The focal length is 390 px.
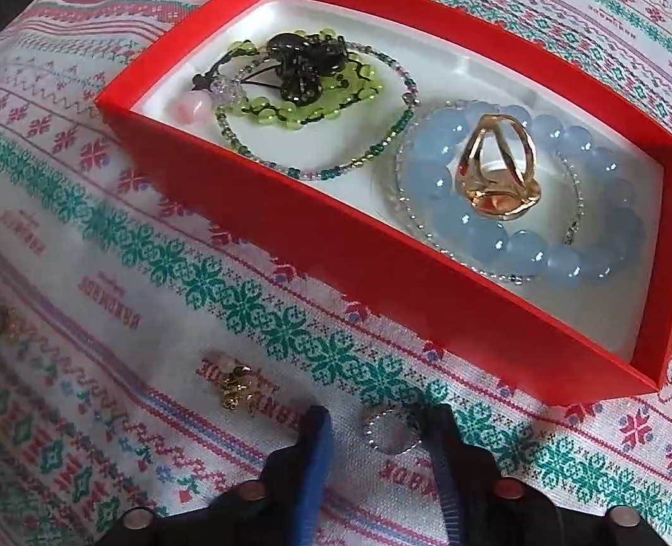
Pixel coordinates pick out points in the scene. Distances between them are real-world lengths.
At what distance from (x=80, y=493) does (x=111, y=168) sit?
0.439 ft

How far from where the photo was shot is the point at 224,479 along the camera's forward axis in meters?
0.109

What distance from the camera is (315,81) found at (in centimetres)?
11.1

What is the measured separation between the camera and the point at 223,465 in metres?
0.111

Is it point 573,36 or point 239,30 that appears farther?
point 573,36

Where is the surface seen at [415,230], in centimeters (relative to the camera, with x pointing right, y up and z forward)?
(2.1, 1.1, 10.0)

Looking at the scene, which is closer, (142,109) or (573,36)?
(142,109)

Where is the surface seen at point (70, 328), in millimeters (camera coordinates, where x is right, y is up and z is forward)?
(-107, -18, 130)

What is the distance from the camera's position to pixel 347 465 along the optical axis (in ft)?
0.359

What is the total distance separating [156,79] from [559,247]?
139 mm

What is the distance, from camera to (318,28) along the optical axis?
0.415 ft

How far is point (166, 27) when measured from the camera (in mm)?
177

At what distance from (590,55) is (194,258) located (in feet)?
0.727

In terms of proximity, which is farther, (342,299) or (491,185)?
(342,299)

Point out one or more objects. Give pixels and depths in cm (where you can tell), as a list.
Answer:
- gold ring (499, 169)
- small silver ring (393, 430)
- red box (353, 265): 10.2 cm
- green bead bracelet (303, 106)
- blue bead bracelet (562, 246)

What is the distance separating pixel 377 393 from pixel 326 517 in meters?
0.043

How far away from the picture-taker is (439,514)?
0.100 meters

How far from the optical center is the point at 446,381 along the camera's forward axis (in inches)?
4.60
